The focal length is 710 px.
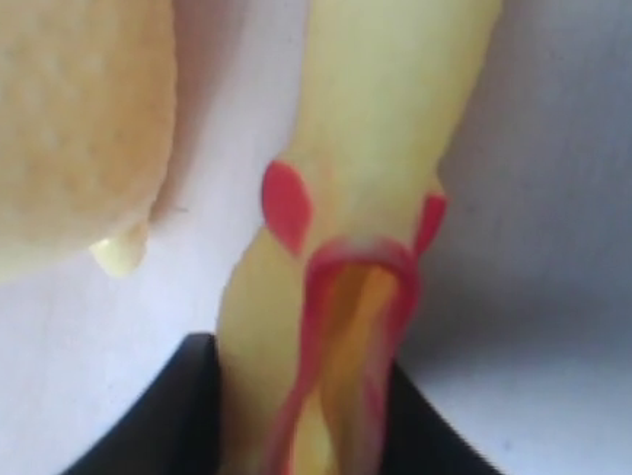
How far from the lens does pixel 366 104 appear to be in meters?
0.09

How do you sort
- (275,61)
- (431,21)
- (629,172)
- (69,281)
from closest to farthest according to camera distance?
(431,21), (629,172), (275,61), (69,281)

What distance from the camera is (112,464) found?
0.08 metres

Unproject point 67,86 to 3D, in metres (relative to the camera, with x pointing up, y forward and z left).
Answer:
(0.022, 0.102, 0.036)

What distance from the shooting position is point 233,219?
142 millimetres

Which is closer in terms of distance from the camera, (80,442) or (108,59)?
(108,59)

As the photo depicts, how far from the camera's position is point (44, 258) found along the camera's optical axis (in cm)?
11.3

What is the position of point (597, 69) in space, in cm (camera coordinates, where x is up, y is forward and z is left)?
(2.6, 11.4, -4.4)

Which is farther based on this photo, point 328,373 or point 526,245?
point 526,245

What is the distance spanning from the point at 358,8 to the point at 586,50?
44 mm

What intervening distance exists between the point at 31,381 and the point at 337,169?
0.368 feet

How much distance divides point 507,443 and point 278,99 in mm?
73

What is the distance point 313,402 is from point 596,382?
0.05 m

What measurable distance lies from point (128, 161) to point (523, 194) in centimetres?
6.5

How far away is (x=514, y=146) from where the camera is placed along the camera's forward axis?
12.0cm

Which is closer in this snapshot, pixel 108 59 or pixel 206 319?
pixel 108 59

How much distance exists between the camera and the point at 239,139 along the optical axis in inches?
5.49

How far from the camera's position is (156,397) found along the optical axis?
0.09m

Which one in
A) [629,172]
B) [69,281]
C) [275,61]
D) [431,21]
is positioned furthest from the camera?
[69,281]

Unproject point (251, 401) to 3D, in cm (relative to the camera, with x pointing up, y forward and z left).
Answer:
(-2.1, 9.5, 0.8)

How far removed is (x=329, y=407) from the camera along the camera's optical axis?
0.09 metres

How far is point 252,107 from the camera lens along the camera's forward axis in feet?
0.45
